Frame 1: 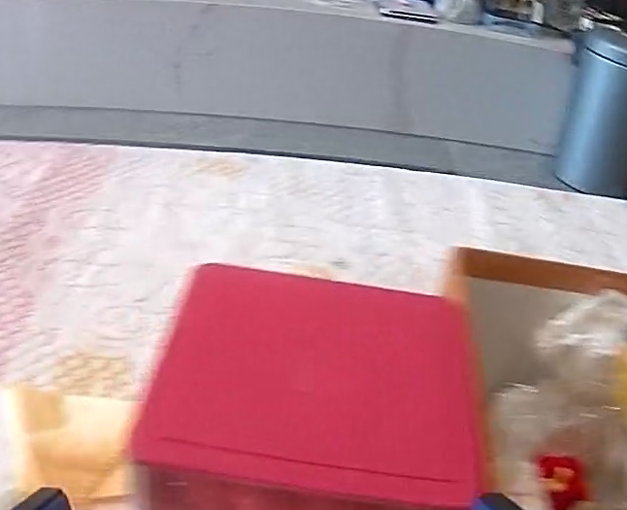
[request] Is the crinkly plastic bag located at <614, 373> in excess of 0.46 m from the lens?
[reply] no
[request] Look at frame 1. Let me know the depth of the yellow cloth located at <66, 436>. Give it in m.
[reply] about 0.34 m
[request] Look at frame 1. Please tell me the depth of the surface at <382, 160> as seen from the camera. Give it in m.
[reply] about 1.73 m
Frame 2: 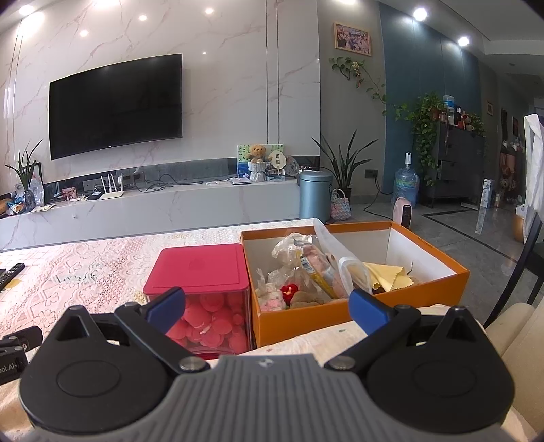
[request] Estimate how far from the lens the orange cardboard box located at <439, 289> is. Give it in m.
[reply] about 0.24 m
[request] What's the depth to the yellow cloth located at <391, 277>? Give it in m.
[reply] about 0.30 m
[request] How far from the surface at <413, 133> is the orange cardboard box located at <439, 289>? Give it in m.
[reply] about 2.68 m
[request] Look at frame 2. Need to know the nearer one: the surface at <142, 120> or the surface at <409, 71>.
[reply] the surface at <142, 120>
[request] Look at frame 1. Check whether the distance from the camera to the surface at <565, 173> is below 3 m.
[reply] yes
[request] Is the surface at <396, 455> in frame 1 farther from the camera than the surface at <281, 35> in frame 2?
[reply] no
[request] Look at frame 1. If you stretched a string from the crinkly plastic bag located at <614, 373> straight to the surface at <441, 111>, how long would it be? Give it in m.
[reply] about 1.59 m
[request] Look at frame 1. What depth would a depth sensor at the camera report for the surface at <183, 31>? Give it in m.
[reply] about 1.70 m
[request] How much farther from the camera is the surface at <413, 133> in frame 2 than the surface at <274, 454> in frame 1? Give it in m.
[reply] 2.06 m
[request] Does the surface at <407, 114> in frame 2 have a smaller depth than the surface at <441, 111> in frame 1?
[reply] no
